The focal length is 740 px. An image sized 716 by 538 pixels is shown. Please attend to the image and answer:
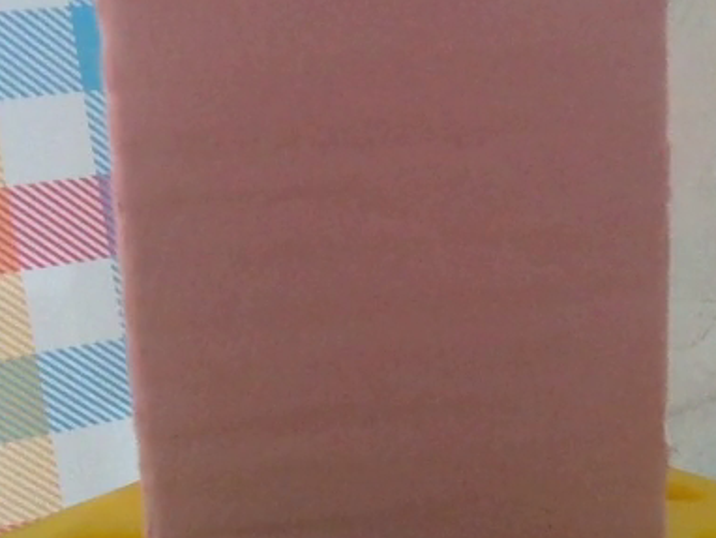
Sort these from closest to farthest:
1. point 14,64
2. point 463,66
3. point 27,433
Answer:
point 463,66 → point 14,64 → point 27,433

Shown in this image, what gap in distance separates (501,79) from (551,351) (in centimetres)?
2.2

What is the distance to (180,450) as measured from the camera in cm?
5.9

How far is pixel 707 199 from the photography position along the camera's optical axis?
1.085 ft

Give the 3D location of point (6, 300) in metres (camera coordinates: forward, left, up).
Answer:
(0.781, 0.356, -0.031)

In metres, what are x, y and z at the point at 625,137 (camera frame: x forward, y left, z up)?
(0.055, -0.021, 0.010)

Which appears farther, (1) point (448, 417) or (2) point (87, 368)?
(2) point (87, 368)

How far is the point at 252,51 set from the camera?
0.053m

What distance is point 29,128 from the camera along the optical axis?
764 millimetres

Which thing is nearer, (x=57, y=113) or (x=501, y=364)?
(x=501, y=364)

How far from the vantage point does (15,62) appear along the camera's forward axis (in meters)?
0.753

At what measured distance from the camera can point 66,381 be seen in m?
0.803

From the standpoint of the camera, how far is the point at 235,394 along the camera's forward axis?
5.8 cm

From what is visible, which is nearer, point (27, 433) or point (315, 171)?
point (315, 171)

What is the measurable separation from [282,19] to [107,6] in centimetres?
1.3

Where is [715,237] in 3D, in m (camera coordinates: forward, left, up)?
(0.331, -0.167, 0.015)

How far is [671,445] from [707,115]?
0.612ft

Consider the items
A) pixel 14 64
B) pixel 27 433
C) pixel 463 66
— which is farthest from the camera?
pixel 27 433

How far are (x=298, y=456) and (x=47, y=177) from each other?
2.579 ft

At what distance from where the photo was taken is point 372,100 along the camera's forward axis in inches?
2.11

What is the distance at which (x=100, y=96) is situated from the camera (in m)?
0.772

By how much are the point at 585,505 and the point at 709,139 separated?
30.8cm
